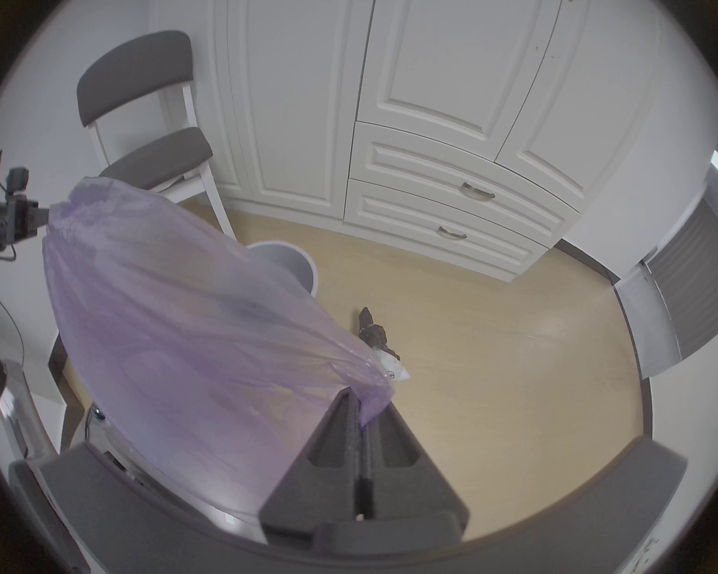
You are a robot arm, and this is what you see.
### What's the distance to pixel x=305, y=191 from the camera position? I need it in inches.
Approx. 26.4 inches.

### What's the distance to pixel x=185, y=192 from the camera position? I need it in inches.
Approx. 13.1 inches.

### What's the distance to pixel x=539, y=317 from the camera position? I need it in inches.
Approx. 29.0 inches.

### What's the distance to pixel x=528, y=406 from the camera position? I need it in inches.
Approx. 20.6 inches.

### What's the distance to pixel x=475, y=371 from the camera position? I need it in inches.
Approx. 22.8 inches.

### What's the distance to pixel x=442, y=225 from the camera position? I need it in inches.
Approx. 26.2 inches.

